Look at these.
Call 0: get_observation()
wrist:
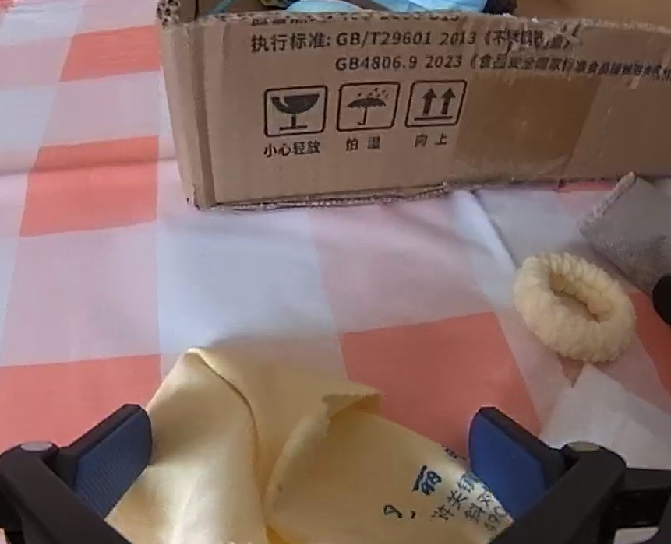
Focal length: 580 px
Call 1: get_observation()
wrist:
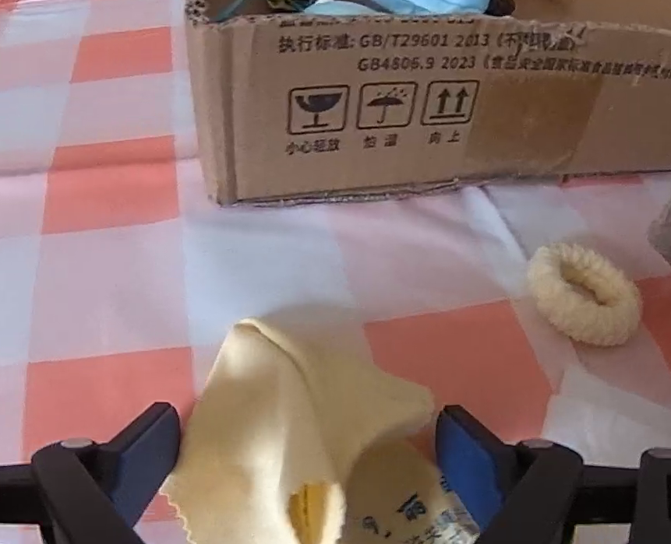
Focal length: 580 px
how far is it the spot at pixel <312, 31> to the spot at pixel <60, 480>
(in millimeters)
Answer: ~142 millimetres
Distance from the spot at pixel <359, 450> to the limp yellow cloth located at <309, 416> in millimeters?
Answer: ~15 millimetres
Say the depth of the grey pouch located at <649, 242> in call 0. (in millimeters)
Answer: ~214 millimetres
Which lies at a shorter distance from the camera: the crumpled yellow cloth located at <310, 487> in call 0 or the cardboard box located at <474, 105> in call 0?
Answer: the crumpled yellow cloth
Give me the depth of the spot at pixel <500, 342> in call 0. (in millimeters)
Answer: ~187 millimetres
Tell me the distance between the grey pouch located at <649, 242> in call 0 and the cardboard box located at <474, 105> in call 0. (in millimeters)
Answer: ~94 millimetres
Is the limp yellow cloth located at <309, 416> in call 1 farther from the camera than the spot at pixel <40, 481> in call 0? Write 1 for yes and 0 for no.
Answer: 1
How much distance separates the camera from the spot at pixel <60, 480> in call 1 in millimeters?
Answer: ~81 millimetres
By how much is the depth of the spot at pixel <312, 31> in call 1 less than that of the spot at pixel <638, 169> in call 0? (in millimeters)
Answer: 73 millimetres
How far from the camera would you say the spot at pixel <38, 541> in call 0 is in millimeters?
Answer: ~66 millimetres
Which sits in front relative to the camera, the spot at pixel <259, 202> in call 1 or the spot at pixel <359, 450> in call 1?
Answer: the spot at pixel <359, 450> in call 1
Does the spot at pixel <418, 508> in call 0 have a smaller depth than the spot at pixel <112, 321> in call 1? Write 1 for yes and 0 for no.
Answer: 1
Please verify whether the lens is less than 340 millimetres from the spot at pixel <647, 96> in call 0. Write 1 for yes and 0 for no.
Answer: 1
